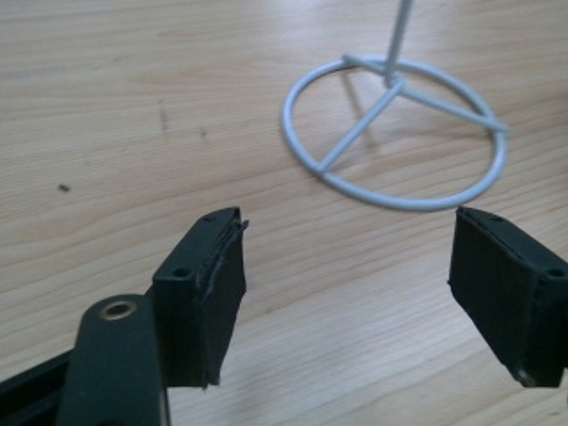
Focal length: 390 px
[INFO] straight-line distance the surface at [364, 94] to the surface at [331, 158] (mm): 79
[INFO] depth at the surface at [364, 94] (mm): 255
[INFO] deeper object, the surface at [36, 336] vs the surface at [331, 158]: surface at [331, 158]
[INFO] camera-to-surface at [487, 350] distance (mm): 153
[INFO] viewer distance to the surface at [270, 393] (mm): 143
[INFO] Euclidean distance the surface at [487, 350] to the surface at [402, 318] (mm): 36
